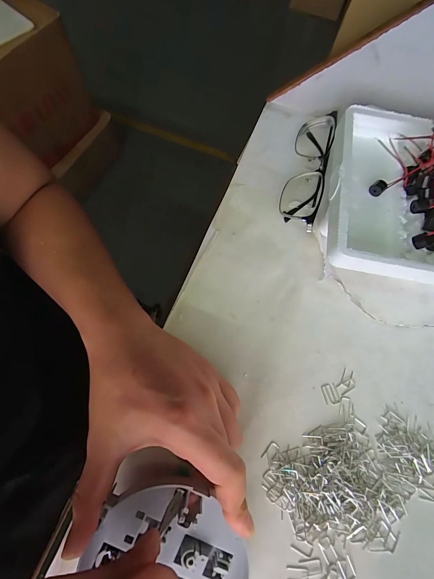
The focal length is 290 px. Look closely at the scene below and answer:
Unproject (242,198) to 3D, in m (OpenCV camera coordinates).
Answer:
(0.027, -0.097, 0.310)

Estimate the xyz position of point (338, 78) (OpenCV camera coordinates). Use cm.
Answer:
(13.1, -22.7, 31.4)

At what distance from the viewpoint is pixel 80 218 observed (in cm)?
29.7

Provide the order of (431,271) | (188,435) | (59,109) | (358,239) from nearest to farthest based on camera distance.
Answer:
1. (188,435)
2. (431,271)
3. (358,239)
4. (59,109)

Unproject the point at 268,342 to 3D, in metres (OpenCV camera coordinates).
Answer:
(0.046, 0.048, 0.261)

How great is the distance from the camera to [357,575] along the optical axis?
8.13 inches

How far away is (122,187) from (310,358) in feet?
4.03

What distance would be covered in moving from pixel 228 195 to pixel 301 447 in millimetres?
245

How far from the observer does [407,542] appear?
0.706 feet

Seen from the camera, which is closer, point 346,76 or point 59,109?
point 346,76

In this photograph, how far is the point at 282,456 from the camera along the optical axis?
0.759ft

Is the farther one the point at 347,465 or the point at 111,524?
the point at 347,465

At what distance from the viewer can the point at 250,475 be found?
0.747 feet

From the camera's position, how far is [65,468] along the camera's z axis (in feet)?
1.06

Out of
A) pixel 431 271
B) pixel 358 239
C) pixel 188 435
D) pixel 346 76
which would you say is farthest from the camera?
pixel 346 76

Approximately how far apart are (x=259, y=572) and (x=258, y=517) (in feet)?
0.10

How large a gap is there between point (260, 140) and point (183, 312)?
222 millimetres

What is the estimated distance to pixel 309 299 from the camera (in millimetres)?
277

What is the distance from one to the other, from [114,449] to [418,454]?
233 mm

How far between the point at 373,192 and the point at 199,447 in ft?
0.83

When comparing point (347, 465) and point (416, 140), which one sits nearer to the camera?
point (347, 465)

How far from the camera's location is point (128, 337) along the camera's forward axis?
211 mm

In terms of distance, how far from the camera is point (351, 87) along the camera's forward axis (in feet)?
1.05
